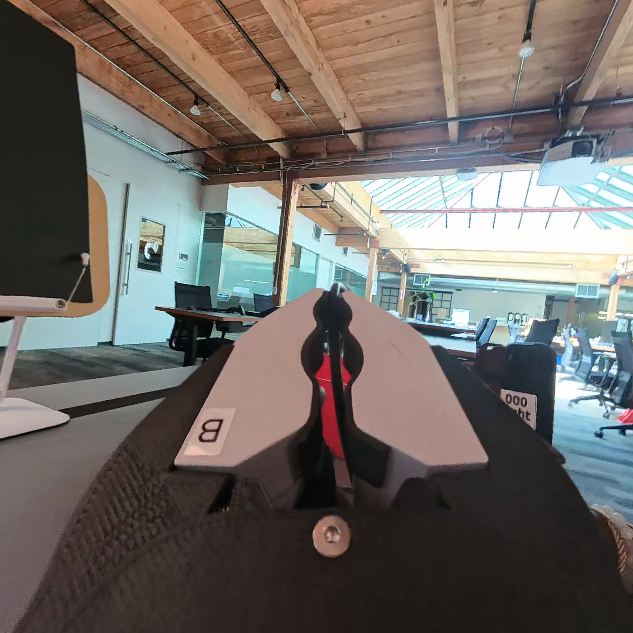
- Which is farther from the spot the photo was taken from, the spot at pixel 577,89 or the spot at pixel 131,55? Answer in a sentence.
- I'd go with the spot at pixel 131,55.
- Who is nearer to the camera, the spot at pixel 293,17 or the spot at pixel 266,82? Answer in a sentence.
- The spot at pixel 293,17 is closer to the camera.
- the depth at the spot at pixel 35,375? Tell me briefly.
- Depth: 308 cm.
